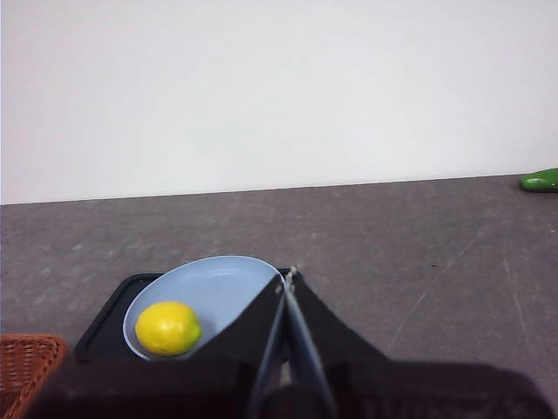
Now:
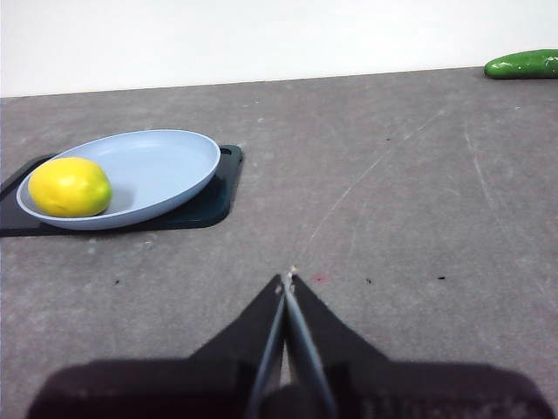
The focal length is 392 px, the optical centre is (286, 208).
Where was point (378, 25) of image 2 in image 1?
[417, 141]
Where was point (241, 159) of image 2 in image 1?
hidden
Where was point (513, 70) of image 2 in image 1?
[547, 186]
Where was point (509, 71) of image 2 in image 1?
[543, 187]
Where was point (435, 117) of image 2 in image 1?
[475, 239]
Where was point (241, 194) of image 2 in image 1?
hidden
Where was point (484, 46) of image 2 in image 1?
[518, 157]
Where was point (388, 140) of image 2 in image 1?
[433, 266]
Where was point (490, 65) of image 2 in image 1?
[525, 180]
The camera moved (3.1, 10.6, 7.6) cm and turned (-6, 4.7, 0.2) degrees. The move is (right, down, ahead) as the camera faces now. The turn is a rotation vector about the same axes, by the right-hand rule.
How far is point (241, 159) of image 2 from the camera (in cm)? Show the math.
Same point in image 1: hidden, so can't triangulate
Depth ≈ 47.7 cm
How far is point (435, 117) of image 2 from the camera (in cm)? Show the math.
Same point in image 1: (475, 239)
Lens distortion: small
Corrected for the turn = (475, 239) rotated by (6, -4.7, -0.2) degrees = (436, 197)
Shift in y = 197 − 117 = 80 px
Pixels from centre = 197 − 208 = -11 px
Depth = (focal length × move down − pixels from centre × move ahead) ÷ shift = (392 × 10.6 − (-11) × 7.6) ÷ 80 = (4155.2 − (-83.6)) ÷ 80 = 4238.8 ÷ 80 = 53.0 cm
